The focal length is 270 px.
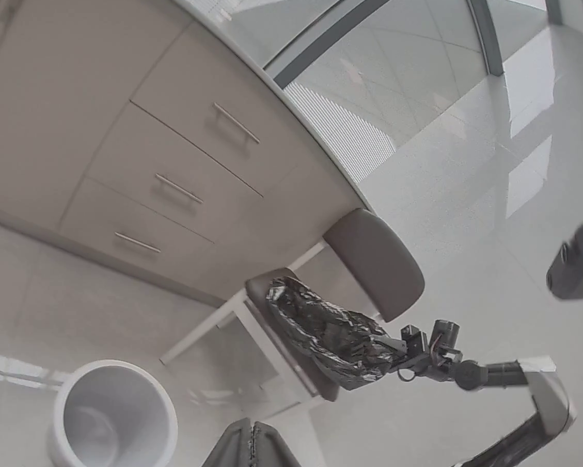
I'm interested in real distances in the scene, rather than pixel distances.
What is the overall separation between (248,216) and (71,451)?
73.4cm

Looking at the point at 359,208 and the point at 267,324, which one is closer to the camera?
the point at 267,324

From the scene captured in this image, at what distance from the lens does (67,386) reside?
11.22 inches

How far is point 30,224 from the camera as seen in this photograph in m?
0.54

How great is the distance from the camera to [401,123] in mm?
1356

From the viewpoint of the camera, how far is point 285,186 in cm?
80.9

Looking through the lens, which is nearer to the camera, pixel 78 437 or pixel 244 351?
pixel 78 437

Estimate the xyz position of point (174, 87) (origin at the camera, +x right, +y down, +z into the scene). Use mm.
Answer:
(-239, -329, 525)

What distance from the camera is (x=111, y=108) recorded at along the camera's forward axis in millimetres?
493

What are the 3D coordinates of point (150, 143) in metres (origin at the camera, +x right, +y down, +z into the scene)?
(-0.327, -0.227, 0.580)

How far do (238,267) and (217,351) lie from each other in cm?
36.4

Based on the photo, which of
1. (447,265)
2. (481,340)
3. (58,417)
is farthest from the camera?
(447,265)

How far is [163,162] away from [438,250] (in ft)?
3.85

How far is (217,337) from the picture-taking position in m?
1.03

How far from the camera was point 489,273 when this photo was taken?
1013 mm

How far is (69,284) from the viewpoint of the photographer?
0.64 m

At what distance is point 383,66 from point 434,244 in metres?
0.83

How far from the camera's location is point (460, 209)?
120.6 cm

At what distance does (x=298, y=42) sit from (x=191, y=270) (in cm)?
97.1

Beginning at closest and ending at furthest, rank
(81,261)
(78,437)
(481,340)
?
(78,437) → (81,261) → (481,340)

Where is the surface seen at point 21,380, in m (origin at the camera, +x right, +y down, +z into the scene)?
(-0.608, 0.308, 0.351)

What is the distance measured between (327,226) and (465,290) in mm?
668

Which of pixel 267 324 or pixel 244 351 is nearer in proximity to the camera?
pixel 267 324
